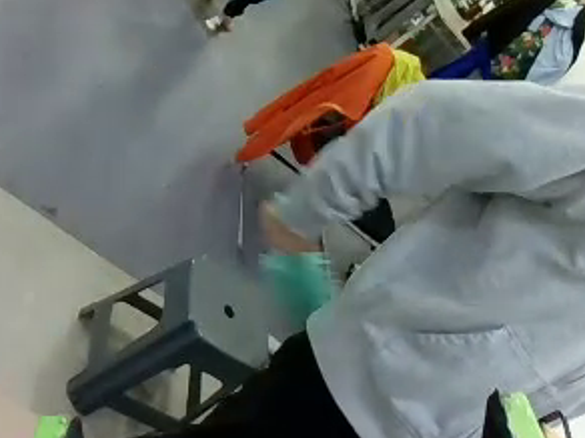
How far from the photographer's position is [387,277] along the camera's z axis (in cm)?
92.4

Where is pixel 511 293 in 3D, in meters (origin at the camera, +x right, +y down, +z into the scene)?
(0.260, 0.088, 0.832)

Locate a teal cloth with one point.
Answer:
[295, 285]

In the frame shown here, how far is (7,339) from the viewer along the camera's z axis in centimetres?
169.3

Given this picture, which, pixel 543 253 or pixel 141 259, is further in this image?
pixel 141 259

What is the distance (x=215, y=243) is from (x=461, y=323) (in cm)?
185.6

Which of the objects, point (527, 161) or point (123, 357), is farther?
point (123, 357)

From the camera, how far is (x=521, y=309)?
833mm

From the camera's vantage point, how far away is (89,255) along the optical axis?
2.085m

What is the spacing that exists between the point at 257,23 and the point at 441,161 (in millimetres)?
3512

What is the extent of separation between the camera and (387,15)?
5.518 meters

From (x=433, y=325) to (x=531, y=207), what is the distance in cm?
18.7

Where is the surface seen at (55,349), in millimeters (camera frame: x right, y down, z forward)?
(-615, 343, 1804)

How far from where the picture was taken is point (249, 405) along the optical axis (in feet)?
3.460

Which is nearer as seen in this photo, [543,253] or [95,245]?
[543,253]

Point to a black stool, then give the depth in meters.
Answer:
(167, 345), 1.661 meters

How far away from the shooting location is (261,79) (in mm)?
3755

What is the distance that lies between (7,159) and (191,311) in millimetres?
818

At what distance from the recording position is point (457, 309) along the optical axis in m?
0.860
